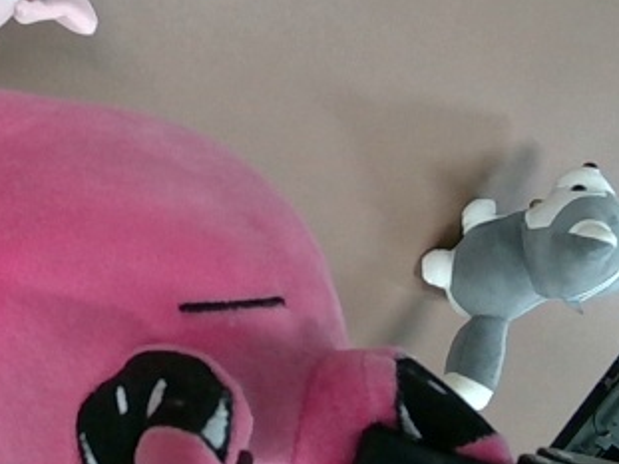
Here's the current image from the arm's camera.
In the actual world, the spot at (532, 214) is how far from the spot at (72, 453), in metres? 0.693 m
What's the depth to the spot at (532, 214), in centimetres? 79.2 cm
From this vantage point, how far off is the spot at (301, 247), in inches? 8.4 in
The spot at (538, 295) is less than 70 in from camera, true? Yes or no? Yes
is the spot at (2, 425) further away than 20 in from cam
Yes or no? No
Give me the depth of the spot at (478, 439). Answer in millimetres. 210 mm
